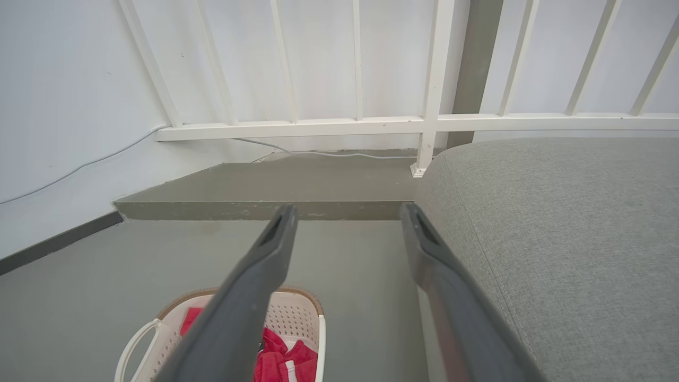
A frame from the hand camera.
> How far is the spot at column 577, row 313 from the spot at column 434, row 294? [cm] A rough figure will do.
Straight line: 20 cm.
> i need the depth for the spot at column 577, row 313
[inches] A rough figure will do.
7 in, roughly.
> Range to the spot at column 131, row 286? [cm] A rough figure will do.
Roughly 64 cm from the viewpoint.
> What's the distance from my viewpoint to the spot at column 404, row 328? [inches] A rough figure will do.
About 20 in from the camera.
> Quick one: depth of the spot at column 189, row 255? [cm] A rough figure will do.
That's 72 cm.
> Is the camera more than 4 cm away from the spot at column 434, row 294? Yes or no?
Yes.
